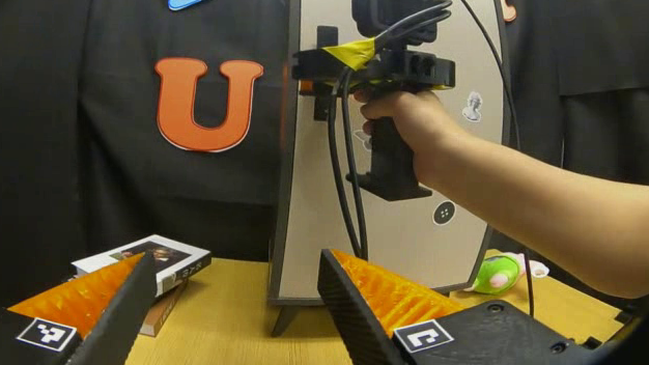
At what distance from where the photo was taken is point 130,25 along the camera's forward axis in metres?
0.742

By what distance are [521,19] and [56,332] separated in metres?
1.438

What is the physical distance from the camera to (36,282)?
0.653 metres

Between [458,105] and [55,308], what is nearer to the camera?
[55,308]

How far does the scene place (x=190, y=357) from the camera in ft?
1.542

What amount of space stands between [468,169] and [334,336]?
501 mm

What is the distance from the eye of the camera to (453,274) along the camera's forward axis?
56.3cm

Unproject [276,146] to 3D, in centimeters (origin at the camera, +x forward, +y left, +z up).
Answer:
(88.5, 13.0, 10.9)

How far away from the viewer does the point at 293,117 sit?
1.484ft

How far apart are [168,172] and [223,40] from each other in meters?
0.470

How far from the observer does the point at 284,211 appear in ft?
1.587

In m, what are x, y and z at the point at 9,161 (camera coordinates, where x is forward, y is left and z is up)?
(0.544, 0.756, 0.004)

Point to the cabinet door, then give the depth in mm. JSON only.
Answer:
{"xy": [392, 232], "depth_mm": 518}

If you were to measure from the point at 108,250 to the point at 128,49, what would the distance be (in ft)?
2.340

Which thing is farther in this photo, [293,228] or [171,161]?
[171,161]

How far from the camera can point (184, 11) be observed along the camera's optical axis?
0.811 m

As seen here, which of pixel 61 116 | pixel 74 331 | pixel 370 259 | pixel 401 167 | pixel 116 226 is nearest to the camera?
pixel 74 331

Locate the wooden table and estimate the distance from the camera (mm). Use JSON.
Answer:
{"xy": [251, 357], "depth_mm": 505}

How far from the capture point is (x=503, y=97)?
1.623 feet
